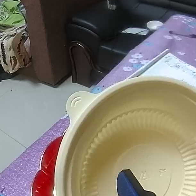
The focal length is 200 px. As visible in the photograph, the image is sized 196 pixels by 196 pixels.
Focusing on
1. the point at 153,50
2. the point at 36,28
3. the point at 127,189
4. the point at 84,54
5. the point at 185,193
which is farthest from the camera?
the point at 84,54

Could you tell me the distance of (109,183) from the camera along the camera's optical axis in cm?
15.4

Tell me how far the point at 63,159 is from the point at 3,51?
1.697 meters

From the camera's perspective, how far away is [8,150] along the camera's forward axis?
114.0 cm

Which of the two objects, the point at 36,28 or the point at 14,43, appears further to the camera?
the point at 14,43

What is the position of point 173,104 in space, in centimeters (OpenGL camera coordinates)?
(6.2, -0.4, -15.4)

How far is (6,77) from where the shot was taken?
172.6 cm

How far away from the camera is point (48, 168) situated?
0.613 ft

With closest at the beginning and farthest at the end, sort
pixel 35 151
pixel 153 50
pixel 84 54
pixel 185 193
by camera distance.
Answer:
pixel 185 193
pixel 35 151
pixel 153 50
pixel 84 54

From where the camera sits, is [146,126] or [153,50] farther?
[153,50]

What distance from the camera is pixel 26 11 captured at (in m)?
1.186

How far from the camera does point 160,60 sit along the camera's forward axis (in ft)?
1.328

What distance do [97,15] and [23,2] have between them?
52.6cm

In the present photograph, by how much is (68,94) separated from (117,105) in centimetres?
139.8

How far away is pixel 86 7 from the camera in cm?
146.8

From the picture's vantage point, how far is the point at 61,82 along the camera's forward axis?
1633 millimetres

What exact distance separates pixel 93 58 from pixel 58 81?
382 mm

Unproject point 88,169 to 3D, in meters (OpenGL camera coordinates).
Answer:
(-0.006, -0.056, -0.149)

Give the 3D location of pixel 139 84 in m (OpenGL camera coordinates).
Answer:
(0.030, 0.010, -0.139)

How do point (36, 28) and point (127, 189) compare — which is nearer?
point (127, 189)

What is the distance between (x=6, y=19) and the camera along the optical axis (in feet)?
5.638

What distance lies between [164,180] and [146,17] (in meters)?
1.492

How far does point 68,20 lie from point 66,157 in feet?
4.565
